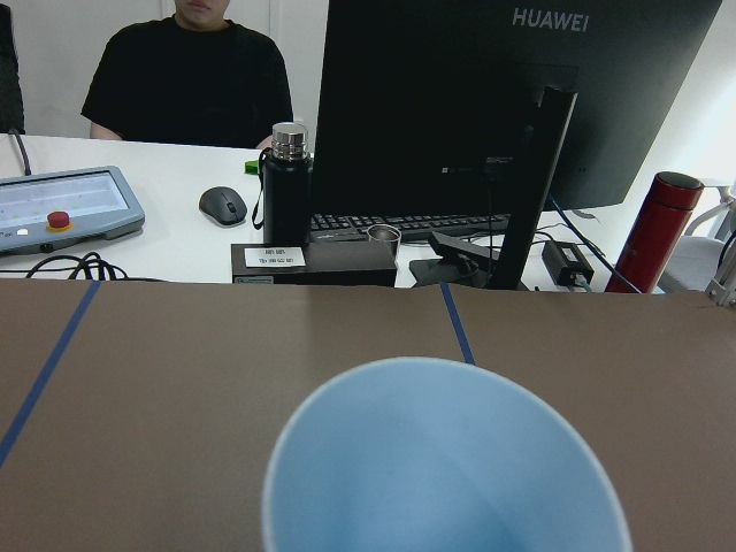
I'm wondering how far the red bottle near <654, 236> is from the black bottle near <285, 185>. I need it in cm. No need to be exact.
Estimated: 51 cm.

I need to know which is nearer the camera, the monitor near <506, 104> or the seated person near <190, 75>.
The monitor is closest.

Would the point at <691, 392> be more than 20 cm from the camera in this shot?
Yes.

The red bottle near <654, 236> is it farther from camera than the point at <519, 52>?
Yes.

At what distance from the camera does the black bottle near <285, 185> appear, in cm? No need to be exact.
Depth: 71 cm.

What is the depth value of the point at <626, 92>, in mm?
Looks like 713 mm.

